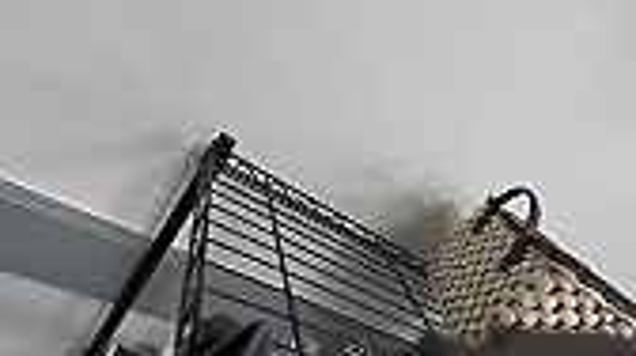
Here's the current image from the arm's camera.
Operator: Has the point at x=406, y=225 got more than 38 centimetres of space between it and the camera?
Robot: Yes
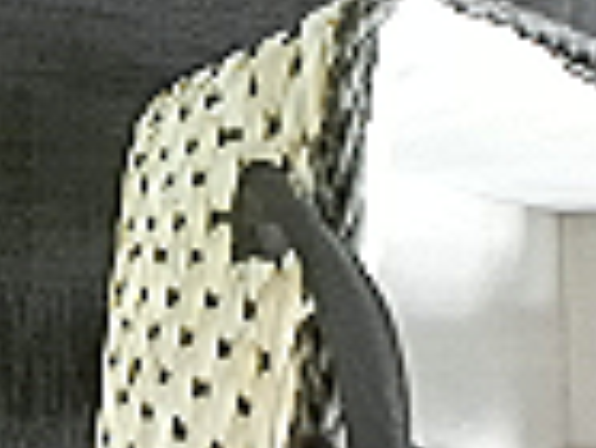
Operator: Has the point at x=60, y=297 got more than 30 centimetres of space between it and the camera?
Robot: Yes
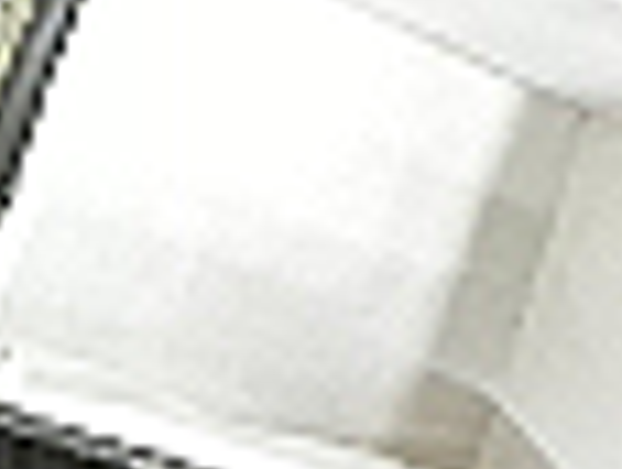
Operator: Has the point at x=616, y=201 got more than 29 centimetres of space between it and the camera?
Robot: Yes
